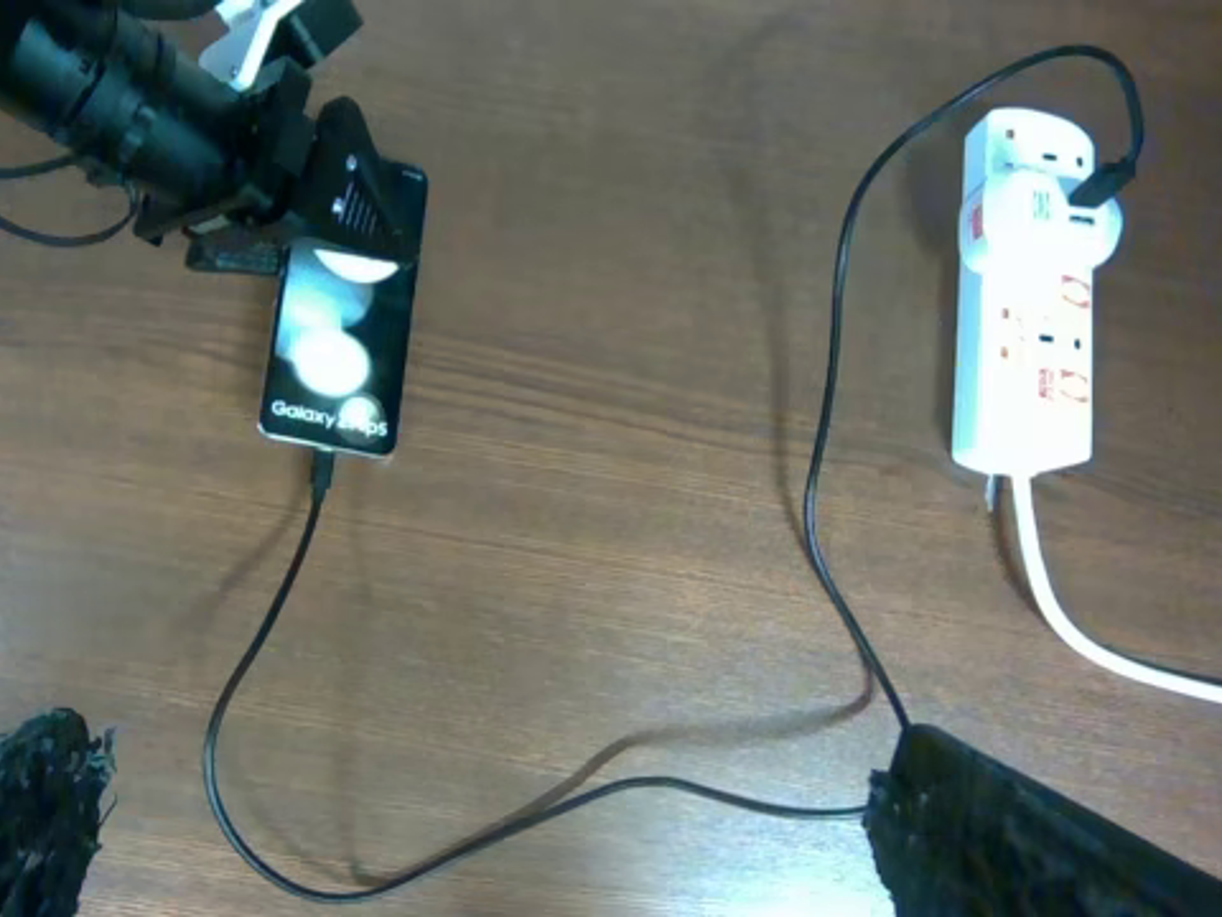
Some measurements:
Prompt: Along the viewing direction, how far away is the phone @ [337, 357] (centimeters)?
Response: 44cm

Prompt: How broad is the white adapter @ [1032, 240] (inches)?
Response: 3in

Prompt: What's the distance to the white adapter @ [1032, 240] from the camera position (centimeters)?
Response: 42cm

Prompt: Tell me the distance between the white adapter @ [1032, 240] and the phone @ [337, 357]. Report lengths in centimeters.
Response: 36cm

